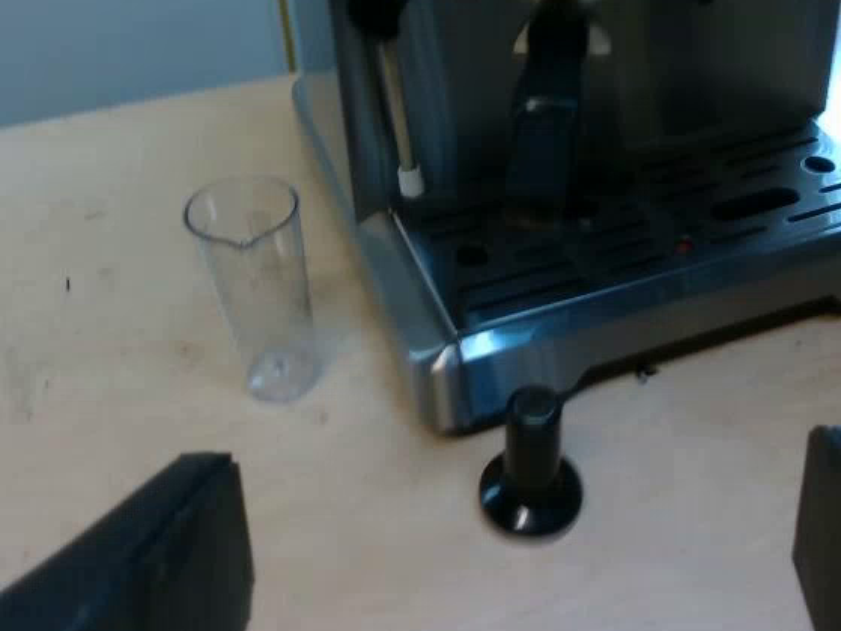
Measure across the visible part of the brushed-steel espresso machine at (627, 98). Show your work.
Real size ≈ 32.2 cm
Endpoints: (333, 190), (836, 33)
Size in the image = √((836 - 333)² + (190 - 33)²) = 527 px
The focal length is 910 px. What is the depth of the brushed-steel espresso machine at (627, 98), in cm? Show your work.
Distance = focal length × real size / size in the image = 910 × 32.2 / 527 = 55.6 cm
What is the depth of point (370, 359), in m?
0.507
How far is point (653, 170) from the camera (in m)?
0.541
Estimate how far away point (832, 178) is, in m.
0.534
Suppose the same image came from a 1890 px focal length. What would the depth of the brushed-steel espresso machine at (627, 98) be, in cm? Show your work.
Distance = focal length × real size / size in the image = 1890 × 32.2 / 527 = 115.5 cm
